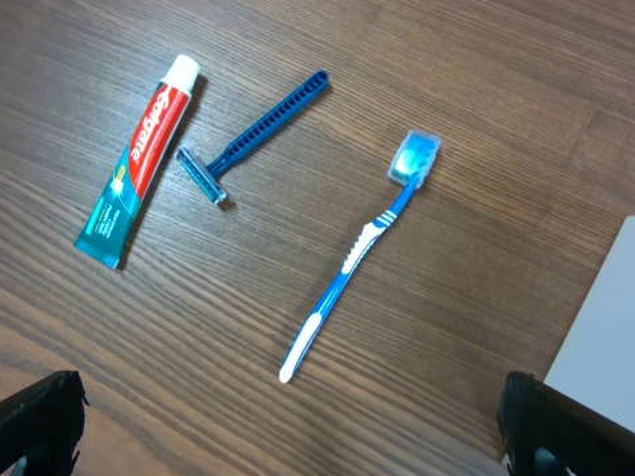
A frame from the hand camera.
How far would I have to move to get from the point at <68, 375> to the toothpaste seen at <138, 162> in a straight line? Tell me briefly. ~20.9 cm
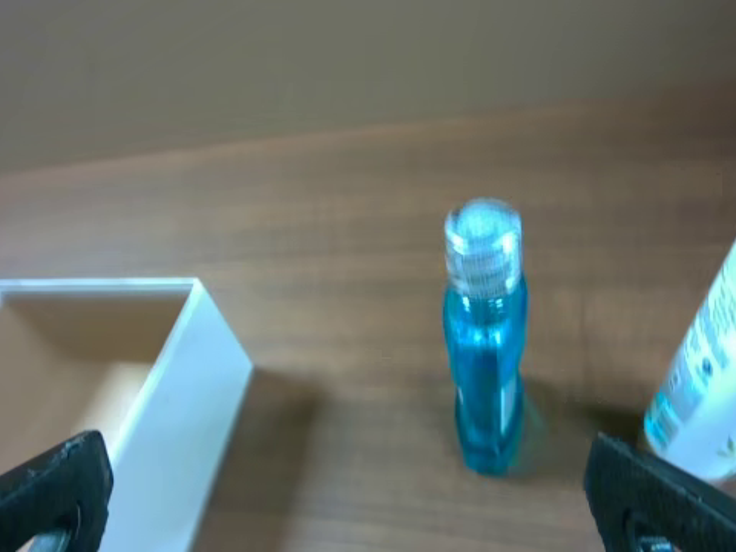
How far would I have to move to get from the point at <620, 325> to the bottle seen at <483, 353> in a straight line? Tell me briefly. ~19.5 cm
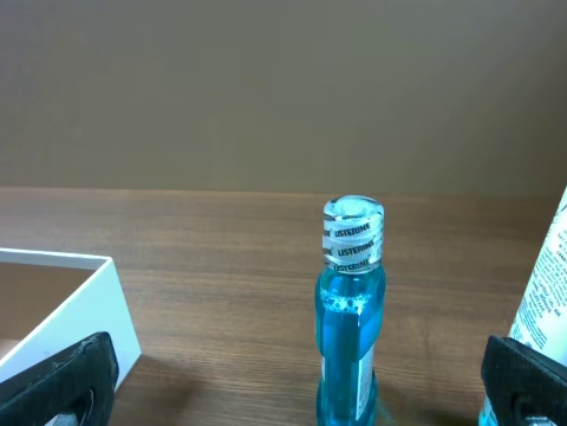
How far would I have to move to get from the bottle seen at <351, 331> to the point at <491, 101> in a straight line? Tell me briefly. ~46.4 cm
